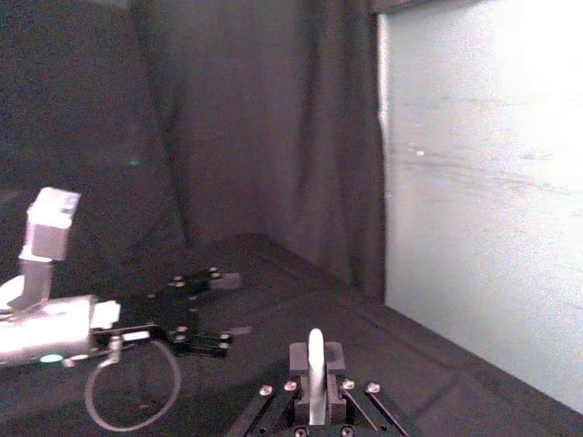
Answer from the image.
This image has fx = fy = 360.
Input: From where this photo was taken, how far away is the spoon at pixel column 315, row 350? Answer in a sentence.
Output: The spoon at pixel column 315, row 350 lies at roughly 5.8 inches from the camera.
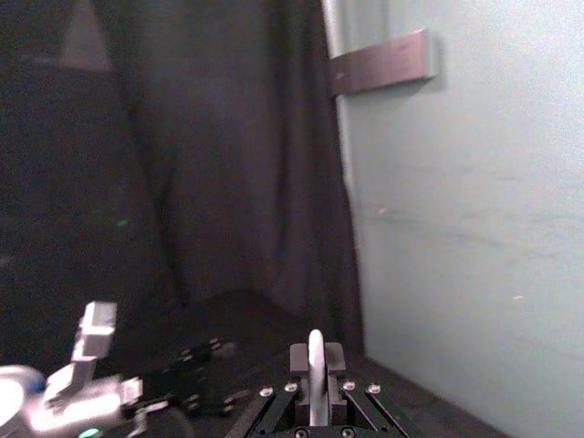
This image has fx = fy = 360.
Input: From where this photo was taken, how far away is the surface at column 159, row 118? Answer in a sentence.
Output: The surface at column 159, row 118 lies at roughly 31.4 inches from the camera.
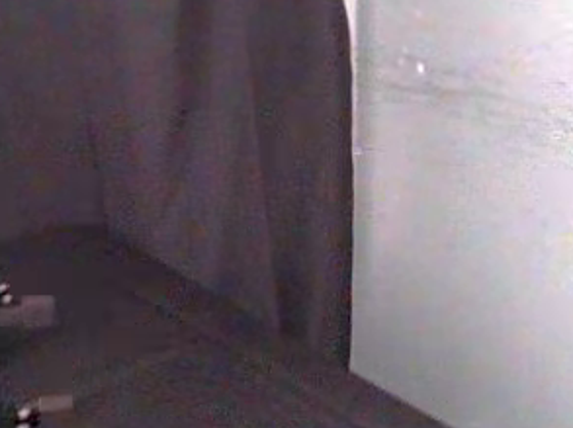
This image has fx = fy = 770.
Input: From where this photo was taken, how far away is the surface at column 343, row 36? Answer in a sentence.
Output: The surface at column 343, row 36 lies at roughly 35.4 inches from the camera.
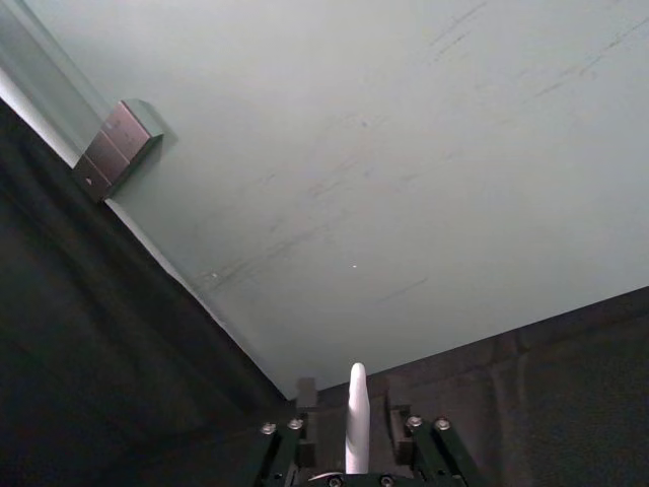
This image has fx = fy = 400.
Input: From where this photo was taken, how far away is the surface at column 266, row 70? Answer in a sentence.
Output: The surface at column 266, row 70 lies at roughly 26.7 inches from the camera.
